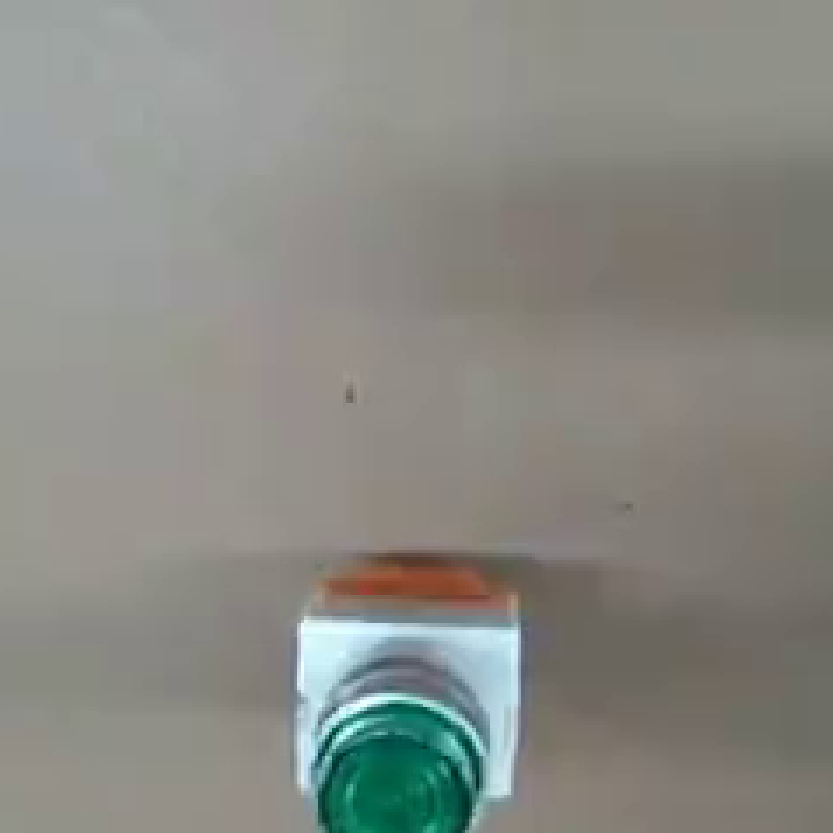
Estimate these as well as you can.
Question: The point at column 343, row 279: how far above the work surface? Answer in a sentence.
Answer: Its height is 0 mm.

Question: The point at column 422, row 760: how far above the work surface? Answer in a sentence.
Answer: Its height is 68 mm.

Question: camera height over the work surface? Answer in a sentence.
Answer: It's 253 mm up.

